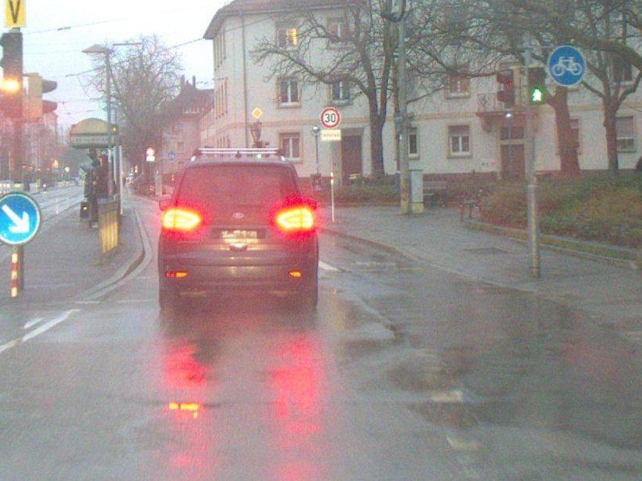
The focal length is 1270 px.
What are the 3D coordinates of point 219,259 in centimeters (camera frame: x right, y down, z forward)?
(-109, 20, 1363)

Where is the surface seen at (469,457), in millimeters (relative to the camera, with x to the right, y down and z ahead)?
(779, 1096, 6877)

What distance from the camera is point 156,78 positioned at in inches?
638

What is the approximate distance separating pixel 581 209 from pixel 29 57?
39.2 feet

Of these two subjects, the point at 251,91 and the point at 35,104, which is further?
the point at 251,91

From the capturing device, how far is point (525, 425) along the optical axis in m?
7.76

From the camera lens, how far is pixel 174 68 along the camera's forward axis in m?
16.2

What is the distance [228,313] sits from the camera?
44.8ft

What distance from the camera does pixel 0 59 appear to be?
15.9 m

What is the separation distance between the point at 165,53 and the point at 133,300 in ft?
10.2

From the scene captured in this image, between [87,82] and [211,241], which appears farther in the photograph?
[87,82]

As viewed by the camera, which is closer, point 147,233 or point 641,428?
point 641,428

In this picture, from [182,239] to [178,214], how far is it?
305 mm

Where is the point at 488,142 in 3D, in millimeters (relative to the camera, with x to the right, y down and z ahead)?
(8823, -4917, 67322)

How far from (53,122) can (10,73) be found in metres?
0.82

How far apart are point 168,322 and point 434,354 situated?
3750 millimetres

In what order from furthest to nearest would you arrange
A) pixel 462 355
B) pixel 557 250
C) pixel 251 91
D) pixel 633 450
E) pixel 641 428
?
pixel 251 91
pixel 557 250
pixel 462 355
pixel 641 428
pixel 633 450

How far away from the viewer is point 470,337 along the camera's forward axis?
1169 cm

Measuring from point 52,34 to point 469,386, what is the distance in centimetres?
956

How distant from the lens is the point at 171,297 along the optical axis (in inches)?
633

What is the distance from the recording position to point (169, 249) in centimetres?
1362

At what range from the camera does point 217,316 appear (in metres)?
13.6

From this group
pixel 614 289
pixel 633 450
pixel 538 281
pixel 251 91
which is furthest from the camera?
pixel 251 91
